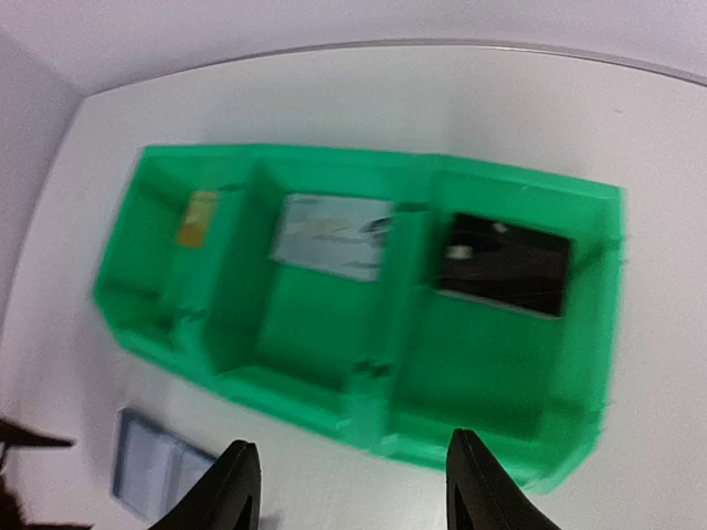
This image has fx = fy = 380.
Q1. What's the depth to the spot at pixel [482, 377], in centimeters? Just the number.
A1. 23.0

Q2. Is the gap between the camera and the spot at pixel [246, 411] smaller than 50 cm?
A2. Yes.

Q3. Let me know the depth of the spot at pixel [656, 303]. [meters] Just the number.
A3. 0.206

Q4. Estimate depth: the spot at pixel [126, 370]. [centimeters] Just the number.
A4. 31.5

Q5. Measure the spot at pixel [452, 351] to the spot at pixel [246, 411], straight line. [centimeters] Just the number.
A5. 16.0

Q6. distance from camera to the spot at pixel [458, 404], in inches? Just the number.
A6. 9.1

